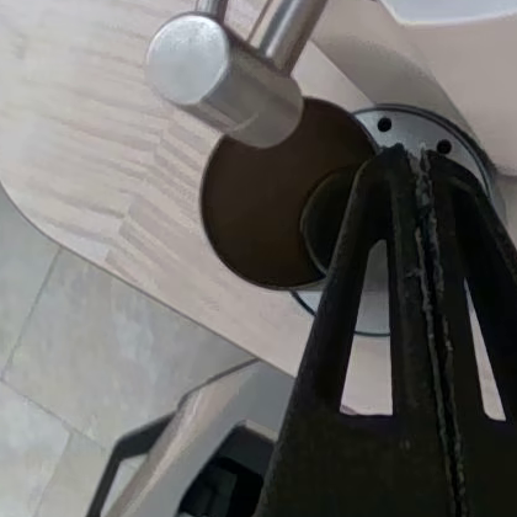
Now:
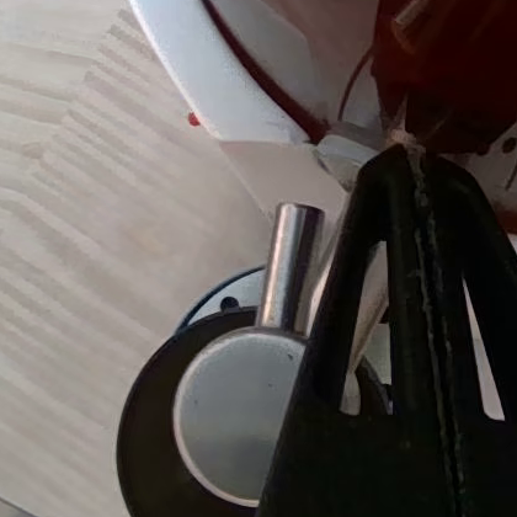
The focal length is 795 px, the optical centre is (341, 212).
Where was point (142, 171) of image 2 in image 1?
hidden
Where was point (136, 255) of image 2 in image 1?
hidden
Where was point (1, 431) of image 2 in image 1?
[174, 258]
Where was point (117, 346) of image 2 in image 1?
hidden
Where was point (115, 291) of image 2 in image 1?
hidden
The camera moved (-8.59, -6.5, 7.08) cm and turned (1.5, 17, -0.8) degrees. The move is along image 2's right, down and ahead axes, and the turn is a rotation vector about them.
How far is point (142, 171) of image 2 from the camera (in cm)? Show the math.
In image 1: hidden, so can't triangulate
Estimated depth ≈ 39.1 cm
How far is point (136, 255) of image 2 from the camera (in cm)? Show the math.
In image 1: hidden, so can't triangulate
Estimated depth ≈ 38.5 cm
